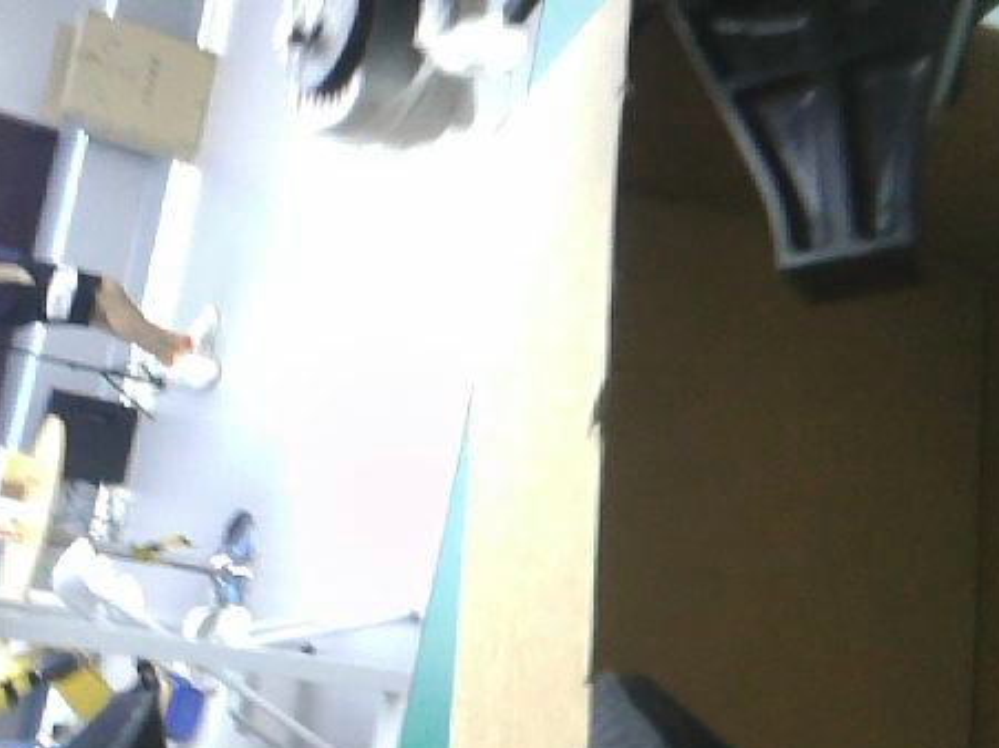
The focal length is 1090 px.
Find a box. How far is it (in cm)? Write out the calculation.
Location: (134, 82)
Edges: (54, 63), (208, 107)
Span in the image = √((208 - 54)² + (107 - 63)²) = 160 px
Physical span ≈ 82.4 cm
Depth = focal length · physical span / span in the image = 1090 · 82.4 / 160 = 561.4 cm
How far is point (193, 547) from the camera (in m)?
4.35
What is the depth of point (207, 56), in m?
6.07
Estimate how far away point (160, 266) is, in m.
5.89
